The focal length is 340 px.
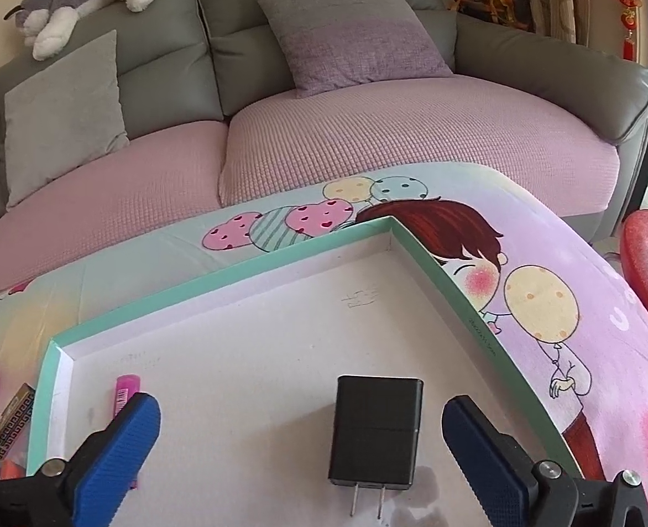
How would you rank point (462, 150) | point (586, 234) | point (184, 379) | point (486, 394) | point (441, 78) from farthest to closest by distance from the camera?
point (441, 78), point (586, 234), point (462, 150), point (184, 379), point (486, 394)

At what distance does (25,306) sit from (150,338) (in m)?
0.236

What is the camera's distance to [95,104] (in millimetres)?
642

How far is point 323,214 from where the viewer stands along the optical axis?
0.319 m

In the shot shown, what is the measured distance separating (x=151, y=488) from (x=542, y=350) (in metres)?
0.252

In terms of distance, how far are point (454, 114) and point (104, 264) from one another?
0.570 m

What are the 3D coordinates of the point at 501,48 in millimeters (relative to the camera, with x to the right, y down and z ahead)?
(507, -616, 723)

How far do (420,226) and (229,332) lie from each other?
17.7 centimetres

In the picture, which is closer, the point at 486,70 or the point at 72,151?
the point at 72,151

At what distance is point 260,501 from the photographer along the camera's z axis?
0.141 metres

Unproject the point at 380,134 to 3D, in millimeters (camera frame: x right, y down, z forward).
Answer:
(84, -191, 473)

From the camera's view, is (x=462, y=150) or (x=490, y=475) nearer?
(x=490, y=475)

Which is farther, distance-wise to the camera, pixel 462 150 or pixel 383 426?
pixel 462 150

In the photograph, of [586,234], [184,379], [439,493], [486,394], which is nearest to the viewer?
[439,493]

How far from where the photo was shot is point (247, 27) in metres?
0.783

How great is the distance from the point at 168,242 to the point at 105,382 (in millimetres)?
168

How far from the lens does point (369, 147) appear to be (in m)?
0.451

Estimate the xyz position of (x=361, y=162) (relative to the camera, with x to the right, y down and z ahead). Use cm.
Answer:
(5.0, -13.4, 43.6)

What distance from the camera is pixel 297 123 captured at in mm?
547

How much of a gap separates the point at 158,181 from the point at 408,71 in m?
0.626

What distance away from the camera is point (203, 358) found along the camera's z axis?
214 mm

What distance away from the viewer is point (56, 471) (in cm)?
5.1

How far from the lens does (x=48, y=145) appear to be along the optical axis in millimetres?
606
